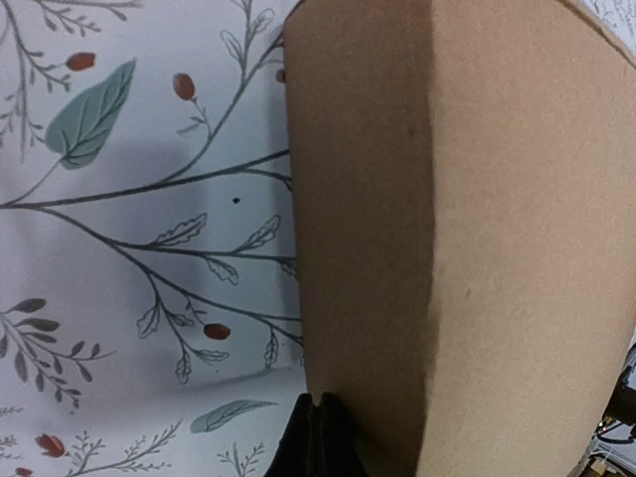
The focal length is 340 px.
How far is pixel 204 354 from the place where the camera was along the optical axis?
0.319 ft

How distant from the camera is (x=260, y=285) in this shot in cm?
10.1

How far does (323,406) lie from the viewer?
8.2 cm

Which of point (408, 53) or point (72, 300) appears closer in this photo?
point (408, 53)

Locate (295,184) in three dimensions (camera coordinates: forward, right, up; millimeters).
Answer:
(96, -5, 14)

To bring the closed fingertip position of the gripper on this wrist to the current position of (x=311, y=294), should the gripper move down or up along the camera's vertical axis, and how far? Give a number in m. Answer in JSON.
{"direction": "up", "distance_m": 0.035}

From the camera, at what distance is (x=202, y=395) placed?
0.325 feet

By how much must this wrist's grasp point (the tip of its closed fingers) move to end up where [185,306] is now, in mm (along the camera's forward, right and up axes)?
(0, -38, 31)

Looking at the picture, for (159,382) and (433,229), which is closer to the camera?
(433,229)

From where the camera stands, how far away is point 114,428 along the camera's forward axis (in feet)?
0.289

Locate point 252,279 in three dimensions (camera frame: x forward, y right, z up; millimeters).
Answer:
(100, -19, -14)

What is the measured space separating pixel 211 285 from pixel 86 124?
58 millimetres

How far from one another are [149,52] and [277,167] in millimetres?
50

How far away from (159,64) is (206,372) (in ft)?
0.305

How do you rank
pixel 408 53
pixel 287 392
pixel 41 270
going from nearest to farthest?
pixel 408 53
pixel 41 270
pixel 287 392

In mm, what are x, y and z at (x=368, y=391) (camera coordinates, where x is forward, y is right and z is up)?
(74, 13, -37)

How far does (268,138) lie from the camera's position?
9.4 centimetres

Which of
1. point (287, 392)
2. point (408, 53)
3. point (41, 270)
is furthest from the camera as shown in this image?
point (287, 392)

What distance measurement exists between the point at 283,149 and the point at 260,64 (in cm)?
2.6

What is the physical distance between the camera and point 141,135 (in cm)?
8.0

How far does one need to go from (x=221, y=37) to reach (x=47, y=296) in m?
0.089

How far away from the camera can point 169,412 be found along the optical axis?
9.5cm

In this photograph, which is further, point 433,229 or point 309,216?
point 309,216

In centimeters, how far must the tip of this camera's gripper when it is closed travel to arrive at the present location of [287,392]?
2.2

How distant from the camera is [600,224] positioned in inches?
2.85

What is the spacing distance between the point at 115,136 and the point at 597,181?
0.426 ft

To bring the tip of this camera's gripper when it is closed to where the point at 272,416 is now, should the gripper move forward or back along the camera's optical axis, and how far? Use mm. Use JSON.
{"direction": "forward", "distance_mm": 19}
